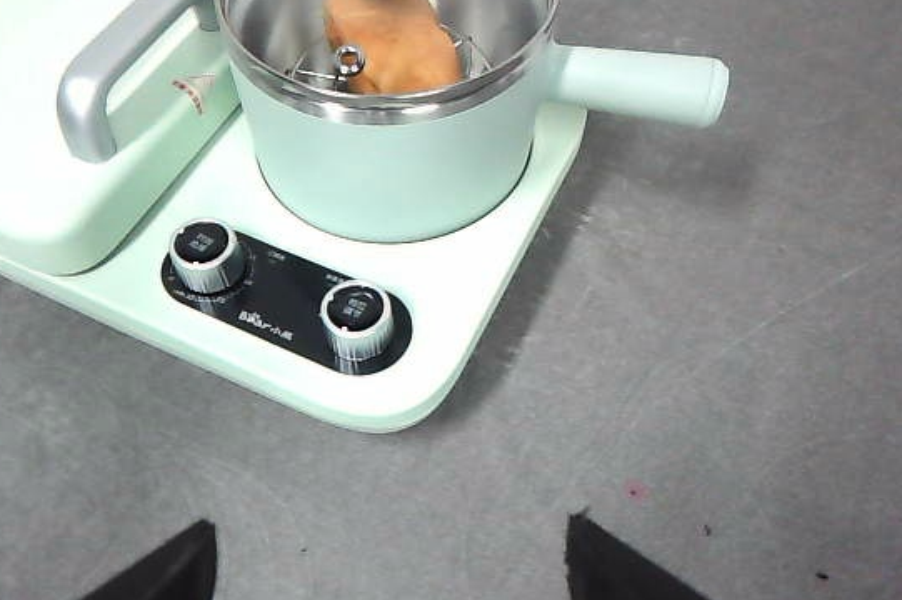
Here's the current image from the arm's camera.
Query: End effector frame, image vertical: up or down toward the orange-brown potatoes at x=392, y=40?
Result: Up
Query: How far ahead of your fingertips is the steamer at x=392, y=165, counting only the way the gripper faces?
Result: 24.4 centimeters
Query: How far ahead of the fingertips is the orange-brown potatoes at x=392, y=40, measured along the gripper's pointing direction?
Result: 27.2 centimeters
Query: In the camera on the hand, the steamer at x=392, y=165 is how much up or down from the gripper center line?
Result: Up: 3.2 centimeters
